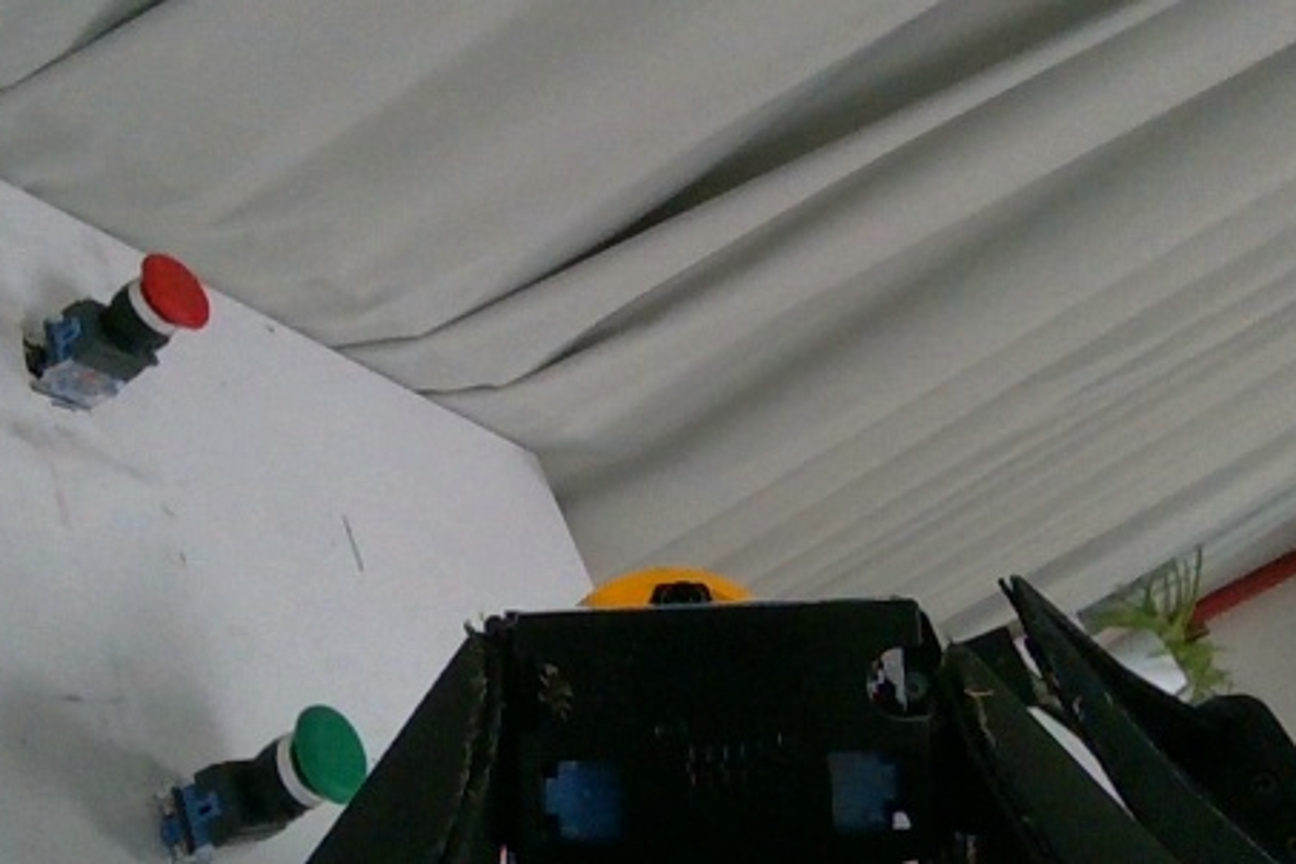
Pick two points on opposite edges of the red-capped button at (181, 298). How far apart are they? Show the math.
Physical size ≈ 3.8 cm
Opposite edges: (143, 260), (205, 323)
Apparent size = √((205 − 143)² + (323 − 260)²) = 88 px
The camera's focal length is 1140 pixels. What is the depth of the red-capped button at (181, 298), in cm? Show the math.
Depth = focal length × physical size ÷ apparent size = 1140 × 3.8 ÷ 88 = 49.2 cm
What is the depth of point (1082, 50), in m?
0.751
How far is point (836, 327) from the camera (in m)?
1.004
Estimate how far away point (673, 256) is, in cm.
79.5
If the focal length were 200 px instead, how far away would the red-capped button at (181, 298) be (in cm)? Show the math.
Depth = focal length × physical size ÷ apparent size = 200 × 3.8 ÷ 88 = 8.6 cm
